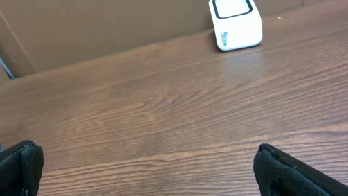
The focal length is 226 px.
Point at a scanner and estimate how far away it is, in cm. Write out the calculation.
Location: (235, 20)
Opposite edges: (213, 24), (260, 15)
Apparent span = √((260 − 213)² + (24 − 15)²) = 48 px
Real span ≈ 9.1 cm
Depth = focal length × real span ÷ apparent span = 226 × 9.1 ÷ 48 = 42.8 cm
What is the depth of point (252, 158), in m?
0.258
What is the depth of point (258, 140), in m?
0.276
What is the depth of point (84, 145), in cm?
35.7
